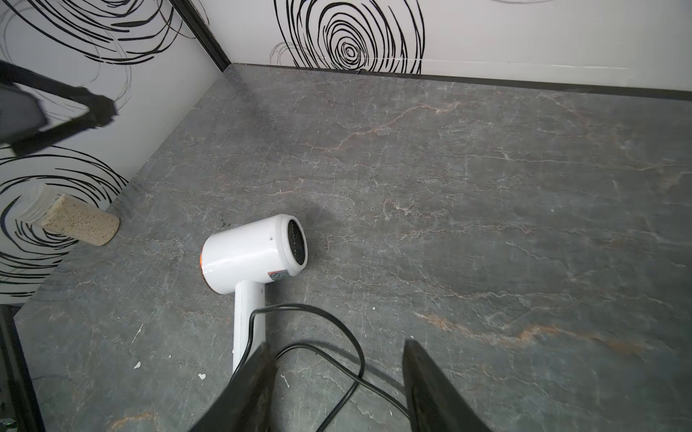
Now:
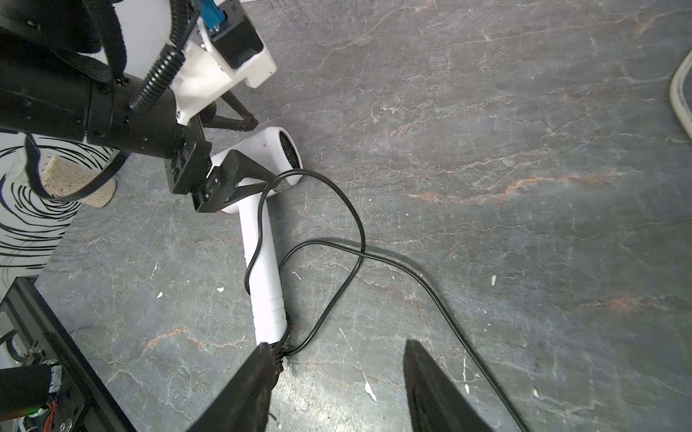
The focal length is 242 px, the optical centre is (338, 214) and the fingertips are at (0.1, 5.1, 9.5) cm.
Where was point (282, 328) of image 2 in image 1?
out of view
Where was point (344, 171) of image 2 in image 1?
[350, 267]
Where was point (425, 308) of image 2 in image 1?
out of view
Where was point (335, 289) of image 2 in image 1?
[325, 411]
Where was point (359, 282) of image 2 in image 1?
[353, 409]
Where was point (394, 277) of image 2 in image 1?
[391, 413]
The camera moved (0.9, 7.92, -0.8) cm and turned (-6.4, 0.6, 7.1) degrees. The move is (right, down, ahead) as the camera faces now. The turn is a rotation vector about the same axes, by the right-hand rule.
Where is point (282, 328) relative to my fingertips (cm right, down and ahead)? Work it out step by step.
In image 1: out of view, so can't triangulate
Depth by eye ≈ 27.2 cm
Right of the camera ≈ -6.3 cm
Down from the camera ≈ 11.9 cm
From the fingertips = (right, down, depth) - fingertips = (-6.3, 11.9, 27.2) - (0.1, 5.1, 9.5) = (-6.4, 6.8, 17.7) cm
Between the fingers? no
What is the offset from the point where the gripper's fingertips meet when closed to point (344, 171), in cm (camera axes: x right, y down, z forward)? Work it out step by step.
In image 1: (350, 267)
Lens distortion: small, but non-square pixels can throw off triangulation
Depth by eye ≈ 31.6 cm
Right of the camera ≈ 0.7 cm
Down from the camera ≈ -5.3 cm
From the fingertips = (right, down, depth) - fingertips = (0.7, -5.3, 31.6) - (0.1, 5.1, 9.5) = (0.6, -10.4, 22.1) cm
Between the fingers? no
